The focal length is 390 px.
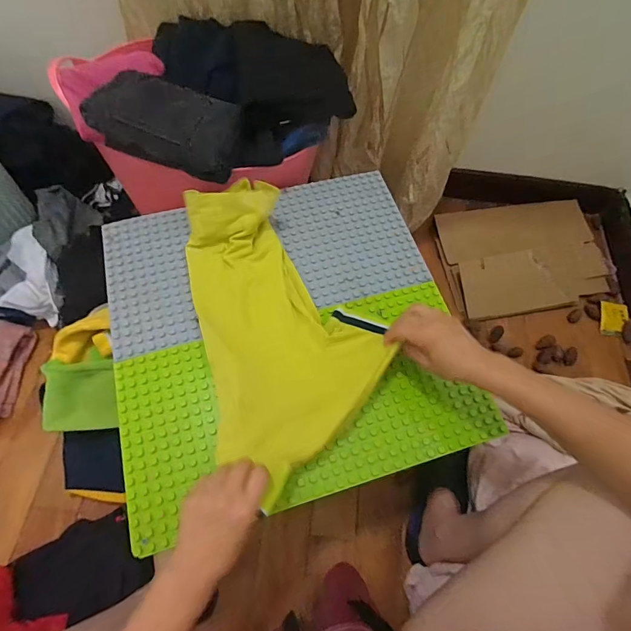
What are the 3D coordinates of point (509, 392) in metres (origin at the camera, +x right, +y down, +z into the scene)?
(0.219, 0.086, 0.434)

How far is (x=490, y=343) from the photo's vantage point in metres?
0.926

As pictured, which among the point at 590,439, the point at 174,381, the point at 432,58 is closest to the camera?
the point at 590,439

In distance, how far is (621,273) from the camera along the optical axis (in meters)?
1.009

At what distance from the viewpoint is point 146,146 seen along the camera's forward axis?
60.5 centimetres

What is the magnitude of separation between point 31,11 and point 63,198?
0.631m

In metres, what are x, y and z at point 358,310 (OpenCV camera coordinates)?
(0.068, -0.008, 0.601)

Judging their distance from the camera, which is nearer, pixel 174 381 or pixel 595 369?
pixel 174 381

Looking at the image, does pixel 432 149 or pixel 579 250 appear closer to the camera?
pixel 432 149

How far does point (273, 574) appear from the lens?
71.6 centimetres

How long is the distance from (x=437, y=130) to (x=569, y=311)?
0.578 meters

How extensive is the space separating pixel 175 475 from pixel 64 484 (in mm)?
415

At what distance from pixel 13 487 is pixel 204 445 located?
54.2cm

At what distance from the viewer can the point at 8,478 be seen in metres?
0.761

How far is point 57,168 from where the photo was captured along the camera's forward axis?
1.028 m

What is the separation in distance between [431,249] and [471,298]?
0.657 feet

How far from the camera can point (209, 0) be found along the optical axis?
28.98 inches

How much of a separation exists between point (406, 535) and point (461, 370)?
1.503 ft

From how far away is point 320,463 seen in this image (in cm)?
50.8

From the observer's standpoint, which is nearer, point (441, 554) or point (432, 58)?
point (441, 554)

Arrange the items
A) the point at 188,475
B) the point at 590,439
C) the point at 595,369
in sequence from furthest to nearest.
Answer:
the point at 595,369, the point at 188,475, the point at 590,439

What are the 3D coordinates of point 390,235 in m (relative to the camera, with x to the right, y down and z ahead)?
(0.131, -0.140, 0.674)

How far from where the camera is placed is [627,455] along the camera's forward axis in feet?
1.178
